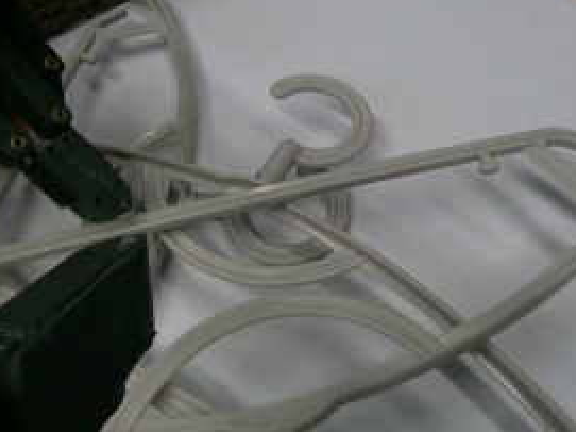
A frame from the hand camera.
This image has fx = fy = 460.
In this picture, how far from the camera is the long bar located at [353, 177]?
approx. 9.2 inches
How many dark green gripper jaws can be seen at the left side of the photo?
Two
Compare the depth of the surface at [247, 67] and the surface at [173, 207]; which is closer to the camera?
the surface at [173, 207]
which is deeper the surface at [98, 67] or the surface at [285, 194]
the surface at [98, 67]
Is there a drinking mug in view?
No, there isn't.
Which one is farther, camera-wise: the surface at [383, 192] or the surface at [317, 28]?
the surface at [317, 28]
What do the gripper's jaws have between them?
A long grey bar of a plastic clothes hanger is between the jaws.
